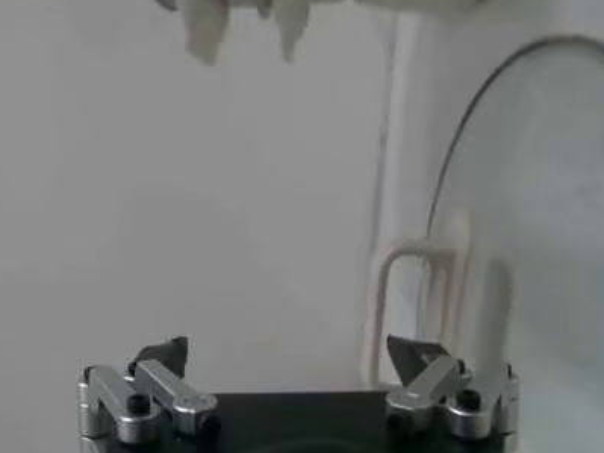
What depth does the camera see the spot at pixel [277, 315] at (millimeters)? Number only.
678
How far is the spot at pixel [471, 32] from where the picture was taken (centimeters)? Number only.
36.8
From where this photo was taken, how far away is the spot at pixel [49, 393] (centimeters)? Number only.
68.8
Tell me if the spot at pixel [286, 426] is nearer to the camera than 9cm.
no
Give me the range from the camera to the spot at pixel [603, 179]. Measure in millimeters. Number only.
204
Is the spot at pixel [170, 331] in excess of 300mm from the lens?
yes
